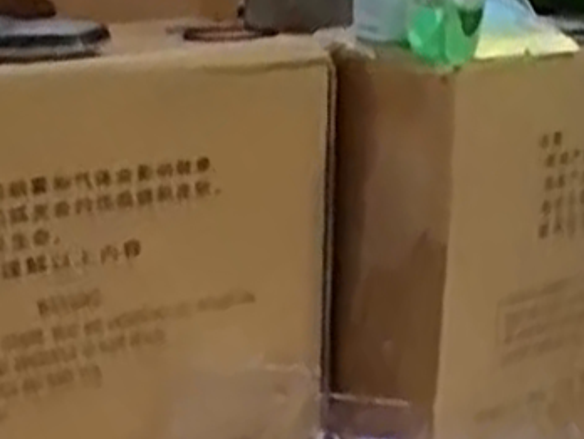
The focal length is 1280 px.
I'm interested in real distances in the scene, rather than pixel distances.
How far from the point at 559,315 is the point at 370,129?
15.3cm

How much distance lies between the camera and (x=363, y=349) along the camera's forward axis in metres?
0.633

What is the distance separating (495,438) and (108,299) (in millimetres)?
225

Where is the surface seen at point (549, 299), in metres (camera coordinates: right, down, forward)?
(0.135, 0.042, 0.669)

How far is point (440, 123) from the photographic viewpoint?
1.921ft

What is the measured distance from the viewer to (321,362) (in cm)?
63.9

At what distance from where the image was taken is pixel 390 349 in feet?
2.026

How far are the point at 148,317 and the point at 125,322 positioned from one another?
12 millimetres

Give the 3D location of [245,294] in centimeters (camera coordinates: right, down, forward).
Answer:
(-2.2, 3.6, 61.4)

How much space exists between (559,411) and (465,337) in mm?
102

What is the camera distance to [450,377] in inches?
24.68

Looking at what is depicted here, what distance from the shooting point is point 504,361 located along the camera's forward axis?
0.655 meters

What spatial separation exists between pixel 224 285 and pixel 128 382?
0.210ft

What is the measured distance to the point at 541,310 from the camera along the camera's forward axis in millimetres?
667

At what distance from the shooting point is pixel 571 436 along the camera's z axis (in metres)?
0.706

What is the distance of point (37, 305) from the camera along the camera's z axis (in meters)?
0.558

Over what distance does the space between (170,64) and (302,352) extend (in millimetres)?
160

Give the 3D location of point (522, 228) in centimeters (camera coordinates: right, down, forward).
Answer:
(11.5, 0.5, 63.9)
